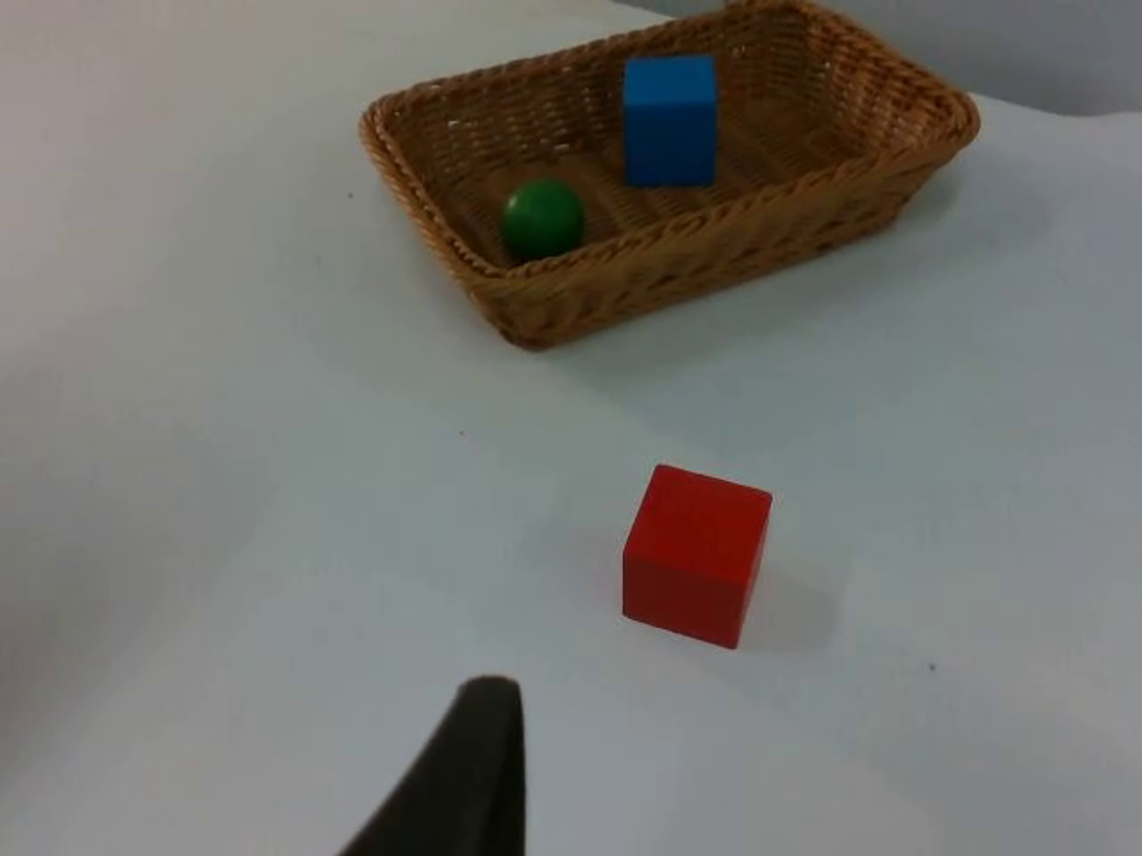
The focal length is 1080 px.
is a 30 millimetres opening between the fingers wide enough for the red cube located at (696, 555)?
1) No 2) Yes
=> 1
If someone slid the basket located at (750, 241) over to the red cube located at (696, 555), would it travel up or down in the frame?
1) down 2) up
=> 1
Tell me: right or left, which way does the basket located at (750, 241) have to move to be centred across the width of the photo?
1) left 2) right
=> 1
